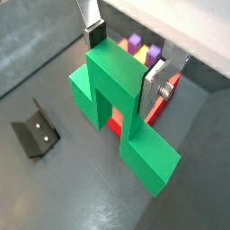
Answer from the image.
Q: Give me the range from the camera to the spot at <98, 74>. Round it.
A: About 0.15m.
Q: For this image, determine the depth of the spot at <112, 190>. Round it.
A: About 0.35m.
Q: Let me know the depth of the spot at <99, 162>. Round it.
A: About 0.38m.
Q: The board located at <158, 109> is how far from the camera? Round it.
A: About 0.40m.
Q: Does the gap between the lens and the spot at <57, 160> exceed 0.9m?
A: No.
Q: Work out whether the spot at <155, 134> or the spot at <71, 115> is the more distant one.
A: The spot at <71, 115>.
Q: Guess how far the spot at <87, 198> is from the lens. Round it.
A: About 0.35m.
Q: Any idea how far the spot at <99, 162> is from the board located at <158, 109>? Round it.
A: About 0.20m.
